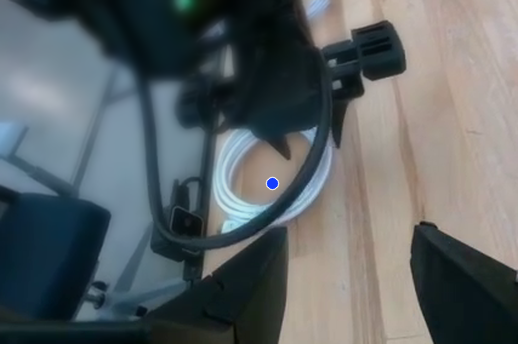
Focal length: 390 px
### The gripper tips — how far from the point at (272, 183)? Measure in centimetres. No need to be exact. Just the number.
32

